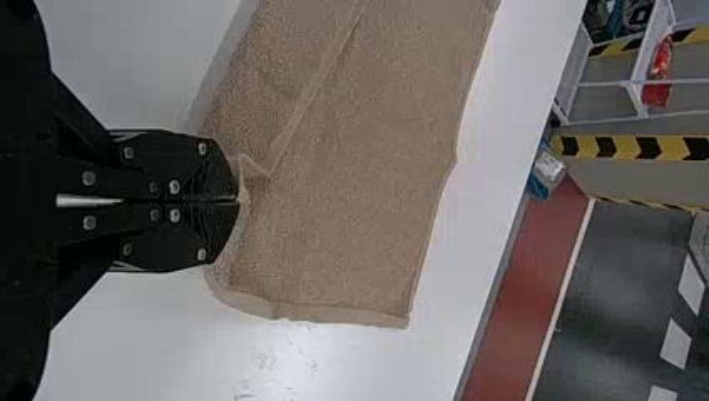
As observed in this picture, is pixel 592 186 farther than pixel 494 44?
Yes

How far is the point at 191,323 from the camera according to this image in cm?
27.3

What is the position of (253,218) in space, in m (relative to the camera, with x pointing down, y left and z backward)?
(0.015, 0.085, -0.289)

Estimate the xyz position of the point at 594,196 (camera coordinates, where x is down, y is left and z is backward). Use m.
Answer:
(-0.019, -1.677, -2.578)

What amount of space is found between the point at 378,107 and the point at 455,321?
0.300m

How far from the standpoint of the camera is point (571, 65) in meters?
2.095

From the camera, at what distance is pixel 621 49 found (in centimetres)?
209.9

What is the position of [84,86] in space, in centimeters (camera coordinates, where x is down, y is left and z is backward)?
(-6.8, 16.6, -21.7)

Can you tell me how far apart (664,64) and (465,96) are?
199.0 centimetres

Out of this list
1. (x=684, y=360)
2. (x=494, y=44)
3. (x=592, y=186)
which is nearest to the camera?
(x=494, y=44)

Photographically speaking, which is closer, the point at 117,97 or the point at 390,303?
the point at 117,97

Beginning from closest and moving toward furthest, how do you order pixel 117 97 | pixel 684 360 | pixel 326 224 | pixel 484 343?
pixel 117 97
pixel 326 224
pixel 484 343
pixel 684 360

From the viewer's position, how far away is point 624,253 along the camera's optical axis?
341.6cm

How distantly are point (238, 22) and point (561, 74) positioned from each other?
499mm

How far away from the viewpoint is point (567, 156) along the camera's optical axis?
2.173m

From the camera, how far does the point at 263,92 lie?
27.6cm

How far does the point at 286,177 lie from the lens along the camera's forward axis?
11.89 inches

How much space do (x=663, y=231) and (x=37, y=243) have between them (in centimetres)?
542.6

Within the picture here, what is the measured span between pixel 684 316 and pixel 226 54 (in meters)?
7.485

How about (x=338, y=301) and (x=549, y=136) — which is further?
(x=549, y=136)

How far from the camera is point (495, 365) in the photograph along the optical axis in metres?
2.181

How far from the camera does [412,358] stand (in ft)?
1.418

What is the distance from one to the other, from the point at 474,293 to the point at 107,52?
46.6 cm
